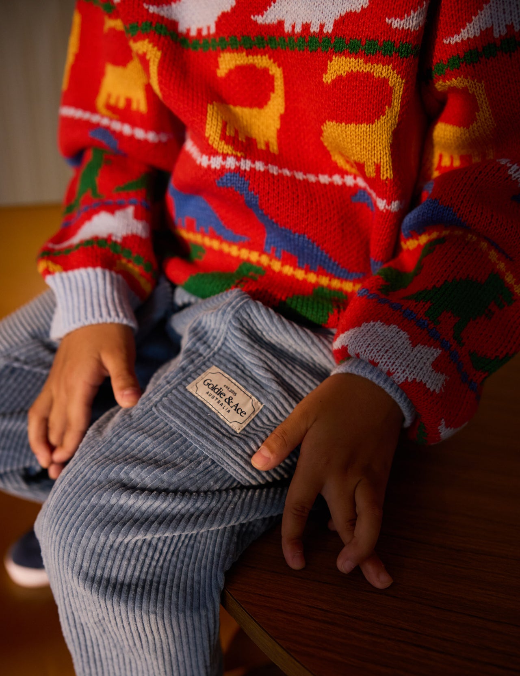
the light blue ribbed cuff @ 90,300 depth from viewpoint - 49.1 cm
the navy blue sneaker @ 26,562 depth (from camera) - 57.8 cm
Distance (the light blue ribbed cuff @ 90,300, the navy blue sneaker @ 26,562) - 24.9 cm
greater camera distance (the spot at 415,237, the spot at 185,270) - the spot at 185,270
